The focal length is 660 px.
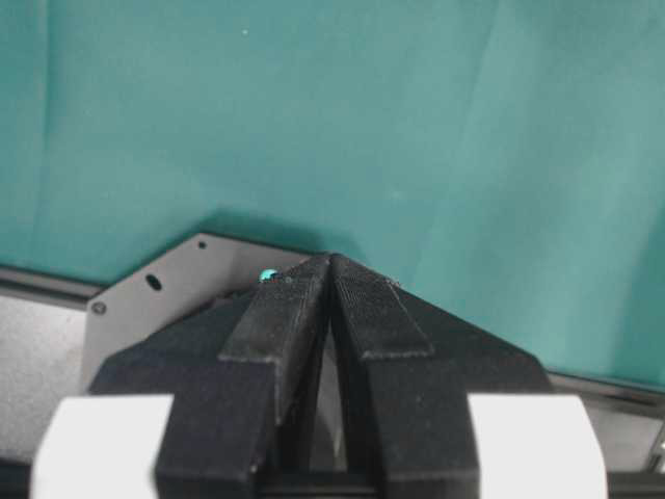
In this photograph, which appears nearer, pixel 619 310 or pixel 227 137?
pixel 227 137

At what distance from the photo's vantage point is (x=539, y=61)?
0.380 m

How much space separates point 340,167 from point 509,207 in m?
0.109

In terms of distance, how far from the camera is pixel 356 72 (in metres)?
0.380

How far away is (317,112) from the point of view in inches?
15.27

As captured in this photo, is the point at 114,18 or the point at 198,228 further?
the point at 198,228

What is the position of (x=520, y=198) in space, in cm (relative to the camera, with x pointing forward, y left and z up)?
(41.0, -12.4, 2.9)

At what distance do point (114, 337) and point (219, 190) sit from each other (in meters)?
0.118

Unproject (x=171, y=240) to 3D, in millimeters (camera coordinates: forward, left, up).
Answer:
(415, 93, 3)

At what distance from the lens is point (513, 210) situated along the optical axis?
0.413 meters

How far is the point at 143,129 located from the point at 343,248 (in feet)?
0.464

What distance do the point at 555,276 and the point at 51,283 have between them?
326 millimetres

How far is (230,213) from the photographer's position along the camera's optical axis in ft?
1.345

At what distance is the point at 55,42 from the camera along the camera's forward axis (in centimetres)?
37.1

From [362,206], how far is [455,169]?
0.061 meters

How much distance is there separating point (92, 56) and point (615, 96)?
11.96 inches

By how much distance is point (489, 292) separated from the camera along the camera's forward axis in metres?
0.433

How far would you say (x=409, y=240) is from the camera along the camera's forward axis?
41.9 cm

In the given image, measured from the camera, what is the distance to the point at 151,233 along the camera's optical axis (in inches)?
16.29

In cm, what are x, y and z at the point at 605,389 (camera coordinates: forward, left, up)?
(45.9, -19.8, -10.1)

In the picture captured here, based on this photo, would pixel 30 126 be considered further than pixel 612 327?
No
